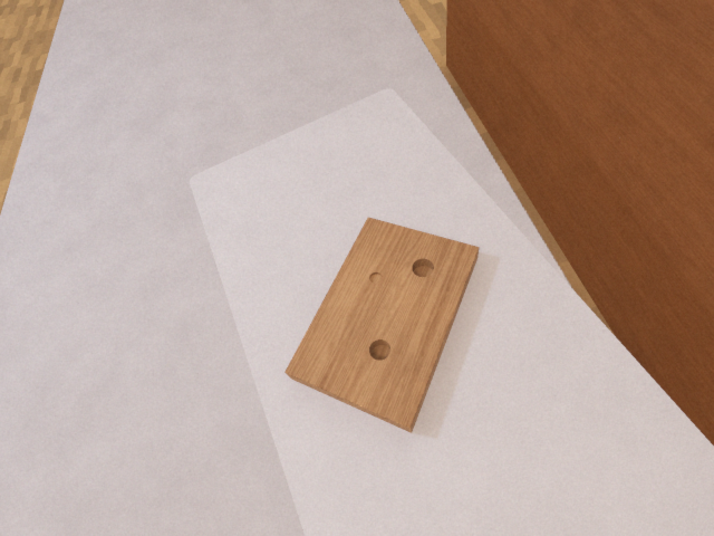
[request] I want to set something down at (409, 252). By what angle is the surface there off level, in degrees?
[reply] 0°
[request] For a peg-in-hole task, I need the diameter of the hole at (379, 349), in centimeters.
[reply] 2.0 centimeters
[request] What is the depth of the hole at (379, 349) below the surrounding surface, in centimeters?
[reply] 1.4 centimeters
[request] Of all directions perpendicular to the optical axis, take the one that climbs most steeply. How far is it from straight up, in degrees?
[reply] 57°
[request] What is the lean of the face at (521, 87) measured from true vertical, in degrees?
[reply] 0°
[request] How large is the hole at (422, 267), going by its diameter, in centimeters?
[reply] 2.2 centimeters
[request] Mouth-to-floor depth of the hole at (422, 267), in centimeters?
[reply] 1.4 centimeters
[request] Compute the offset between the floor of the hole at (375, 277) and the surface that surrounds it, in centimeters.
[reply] 0.4 centimeters
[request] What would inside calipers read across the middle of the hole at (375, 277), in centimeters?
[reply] 1.3 centimeters
